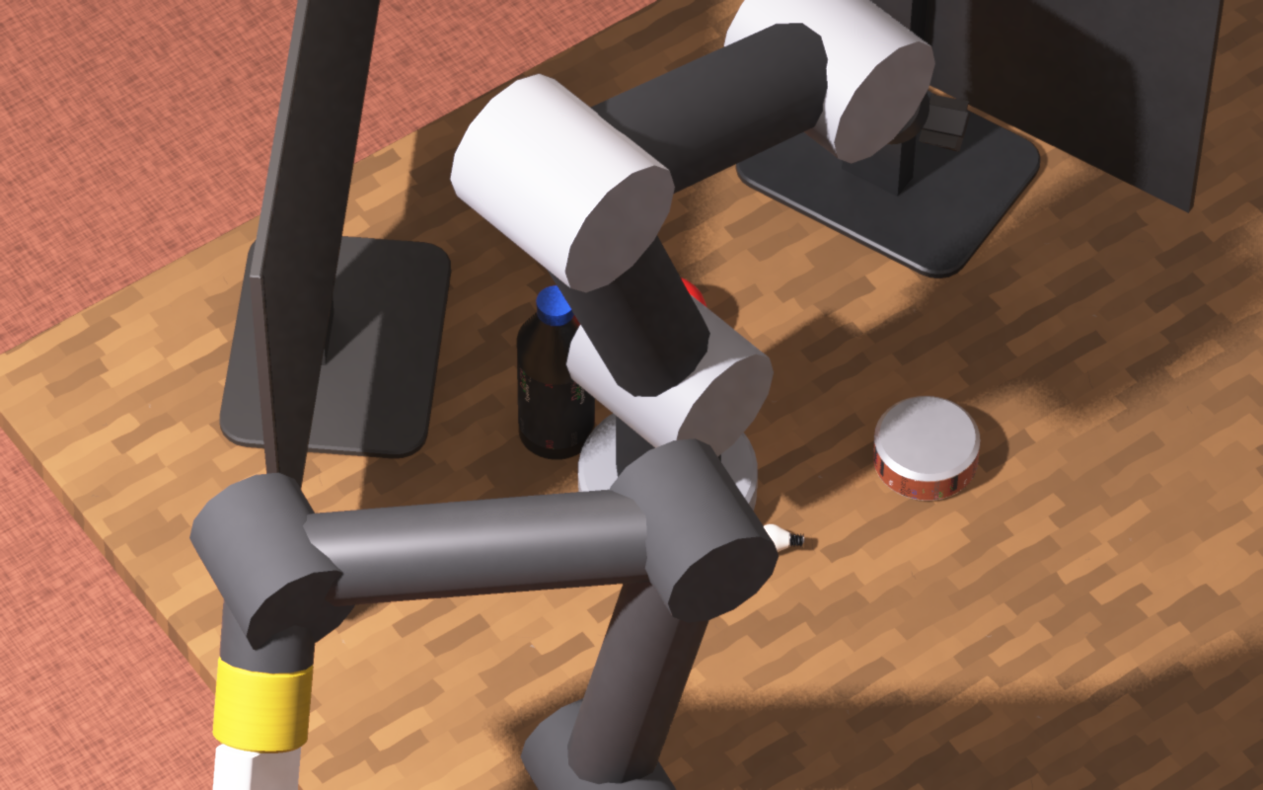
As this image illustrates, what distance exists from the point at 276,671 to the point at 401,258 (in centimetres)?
74.5

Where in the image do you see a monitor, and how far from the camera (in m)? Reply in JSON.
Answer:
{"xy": [1035, 82], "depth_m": 4.147}

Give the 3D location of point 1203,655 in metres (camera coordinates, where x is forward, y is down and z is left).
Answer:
(4.055, 0.205, -0.450)

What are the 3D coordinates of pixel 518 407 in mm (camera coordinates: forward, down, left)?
(4150, 10, 91)

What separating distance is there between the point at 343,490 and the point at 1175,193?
0.71 m

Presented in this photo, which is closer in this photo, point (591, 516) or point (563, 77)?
point (591, 516)

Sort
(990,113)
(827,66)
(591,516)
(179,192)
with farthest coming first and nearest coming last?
(179,192) → (990,113) → (827,66) → (591,516)

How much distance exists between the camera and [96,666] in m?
4.89

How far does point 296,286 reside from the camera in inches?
152.73

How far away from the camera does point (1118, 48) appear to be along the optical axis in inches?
159.71

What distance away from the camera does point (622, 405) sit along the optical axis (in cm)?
398.7

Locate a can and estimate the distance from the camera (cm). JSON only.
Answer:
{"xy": [926, 447], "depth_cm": 413.2}

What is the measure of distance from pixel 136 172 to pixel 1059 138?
1.36 m

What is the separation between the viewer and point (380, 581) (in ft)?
11.73

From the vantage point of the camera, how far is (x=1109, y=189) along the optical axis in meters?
4.34

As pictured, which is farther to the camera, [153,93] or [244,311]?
[153,93]

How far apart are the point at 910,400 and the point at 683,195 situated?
0.996ft

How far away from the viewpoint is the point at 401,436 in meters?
4.17

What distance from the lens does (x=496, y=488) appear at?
4.15 meters
